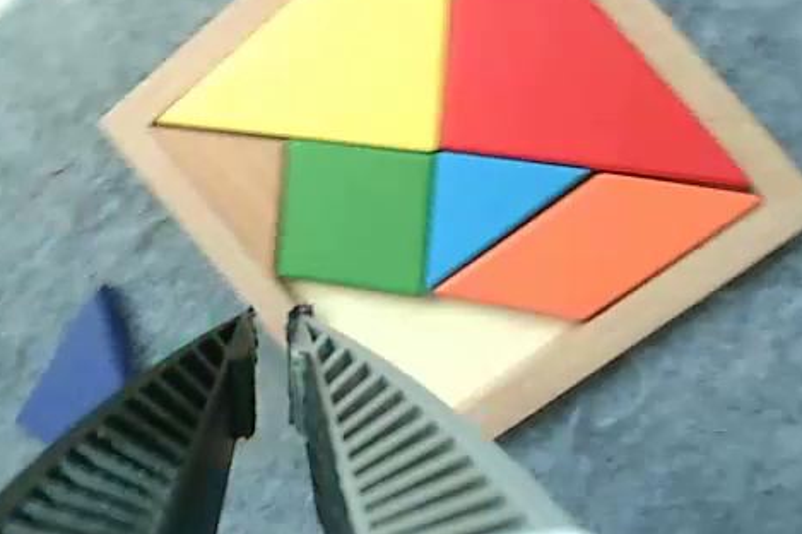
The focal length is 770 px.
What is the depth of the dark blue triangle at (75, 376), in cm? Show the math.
Real size ~ 4.0 cm
Opposite edges: (25, 431), (129, 319)
Size in the image = sqrt((129 - 25)**2 + (431 - 319)**2) = 153 px
Distance from the camera = focal length * real size / size in the image = 770 * 4.0 / 153 = 20.1 cm
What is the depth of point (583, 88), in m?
0.18
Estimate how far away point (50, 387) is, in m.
0.21
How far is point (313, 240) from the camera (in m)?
0.19
